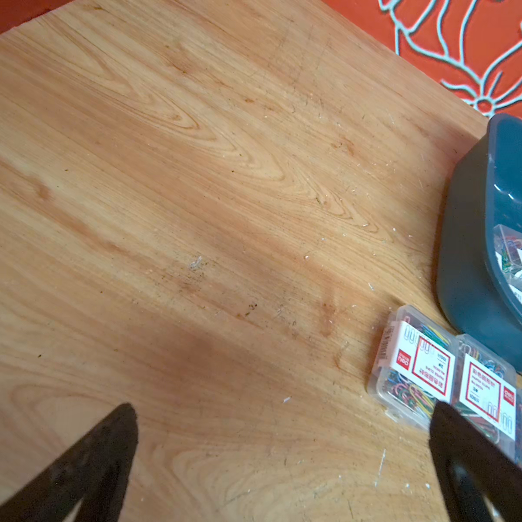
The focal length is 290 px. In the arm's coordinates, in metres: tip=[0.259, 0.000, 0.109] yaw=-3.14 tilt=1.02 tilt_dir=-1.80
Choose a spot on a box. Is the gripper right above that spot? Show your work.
Box: at (413, 376)
Spot straight below the gripper: (227, 423)
Error right in the image ≈ 0.118 m
Error up in the image ≈ 0.026 m
Image right, in the arm's axes = (cos(yaw), sin(yaw)) = (cos(-3.14), sin(-3.14)) = (-1.000, -0.002)
Image up, in the arm's axes = (-sin(yaw), cos(yaw)) = (0.002, -1.000)
Move = error right × image right + error up × image up = 0.118 × (-1.000, -0.002) + 0.026 × (0.002, -1.000) = (-0.118, -0.026) m
New position = tip + move = (0.259, 0.000) + (-0.118, -0.026) = (0.141, -0.026) m
Length of the move = √((-0.118)² + (-0.026)²) = 0.121 m
Lined up (within 0.02 m)? 0.121 ≥ 0.02, so no
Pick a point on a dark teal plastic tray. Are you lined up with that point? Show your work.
Dark teal plastic tray: at (520, 183)
Spot straight below the gripper: (227, 423)
Error right in the image ≈ 0.326 m
Error up in the image ≈ 0.237 m
Image right, in the arm's axes = (cos(yaw), sin(yaw)) = (cos(-3.14), sin(-3.14)) = (-1.000, -0.002)
Image up, in the arm's axes = (-sin(yaw), cos(yaw)) = (0.002, -1.000)
Move = error right × image right + error up × image up = 0.326 × (-1.000, -0.002) + 0.237 × (0.002, -1.000) = (-0.326, -0.238) m
New position = tip + move = (0.259, 0.000) + (-0.326, -0.238) = (-0.067, -0.238) m
Length of the move = √((-0.326)² + (-0.238)²) = 0.404 m
Lined up (within 0.02 m)? 0.404 ≥ 0.02, so no
